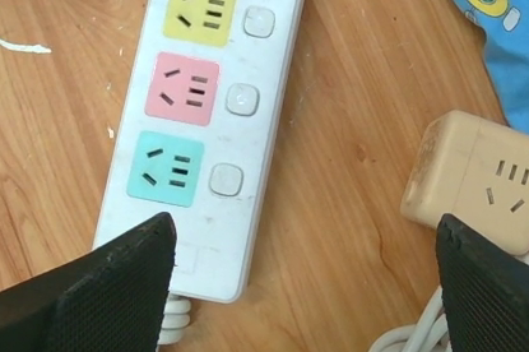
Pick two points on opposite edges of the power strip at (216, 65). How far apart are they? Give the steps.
Real span ≈ 7.8 cm
Opposite edges: (138, 50), (285, 79)
Span in the image = √((285 − 138)² + (79 − 50)²) = 150 px
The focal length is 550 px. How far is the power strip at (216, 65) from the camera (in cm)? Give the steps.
Distance = focal length × real span ÷ span in the image = 550 × 7.8 ÷ 150 = 28.6 cm
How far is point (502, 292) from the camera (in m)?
0.092
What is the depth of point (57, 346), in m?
0.084
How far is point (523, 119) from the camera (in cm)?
30.7
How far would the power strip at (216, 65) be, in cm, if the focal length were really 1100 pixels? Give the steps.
Distance = focal length × real span ÷ span in the image = 1100 × 7.8 ÷ 150 = 57.2 cm
